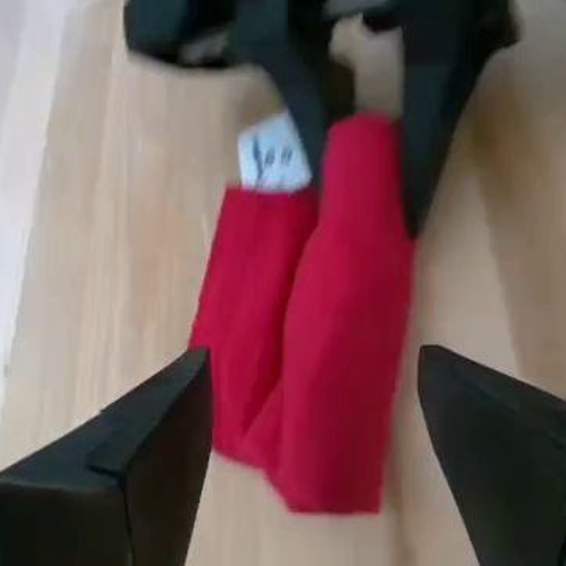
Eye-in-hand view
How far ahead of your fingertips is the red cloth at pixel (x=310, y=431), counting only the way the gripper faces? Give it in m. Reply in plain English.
The red cloth at pixel (x=310, y=431) lies ahead of the gripper tips, along the gripper axis, by 0.04 metres.
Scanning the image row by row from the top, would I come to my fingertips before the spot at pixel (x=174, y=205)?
No.
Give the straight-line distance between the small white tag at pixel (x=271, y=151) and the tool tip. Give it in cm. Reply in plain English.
The distance from the fingertips to the small white tag at pixel (x=271, y=151) is 15 centimetres.
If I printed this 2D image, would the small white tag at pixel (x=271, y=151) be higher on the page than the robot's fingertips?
Yes.
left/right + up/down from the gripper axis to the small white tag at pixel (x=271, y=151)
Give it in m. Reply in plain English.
To center the small white tag at pixel (x=271, y=151) on the tool axis, the gripper moves 0.01 metres left and 0.03 metres up.
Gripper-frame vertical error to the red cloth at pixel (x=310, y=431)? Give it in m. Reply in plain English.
For the arm to point straight at the red cloth at pixel (x=310, y=431), its up/down shift in the gripper frame is 0.04 metres down.
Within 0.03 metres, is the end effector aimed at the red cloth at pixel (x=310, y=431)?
No
